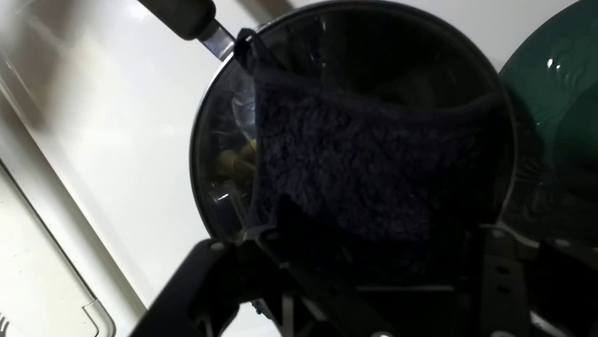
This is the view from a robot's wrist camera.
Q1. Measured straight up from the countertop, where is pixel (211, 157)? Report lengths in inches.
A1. Its height is 4.2 inches.

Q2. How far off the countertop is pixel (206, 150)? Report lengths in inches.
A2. Its height is 4.2 inches.

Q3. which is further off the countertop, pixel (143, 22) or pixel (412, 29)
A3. It's pixel (412, 29).

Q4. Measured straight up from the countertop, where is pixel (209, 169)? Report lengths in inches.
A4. It's 4.2 inches up.

